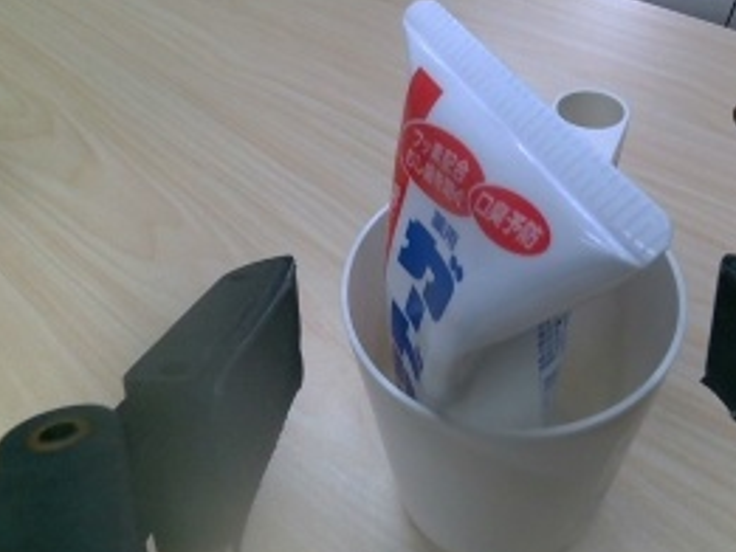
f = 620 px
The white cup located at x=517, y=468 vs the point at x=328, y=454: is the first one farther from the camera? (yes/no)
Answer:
no
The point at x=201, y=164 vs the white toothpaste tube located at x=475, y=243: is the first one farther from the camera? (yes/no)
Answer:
yes
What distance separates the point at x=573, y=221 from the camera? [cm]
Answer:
7.5 centimeters from the camera.
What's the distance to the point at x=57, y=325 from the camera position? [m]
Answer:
Depth: 0.276 meters.
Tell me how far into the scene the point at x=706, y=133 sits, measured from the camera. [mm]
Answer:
Its depth is about 303 millimeters.
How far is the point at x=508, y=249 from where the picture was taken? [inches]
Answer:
Depth: 3.4 inches.
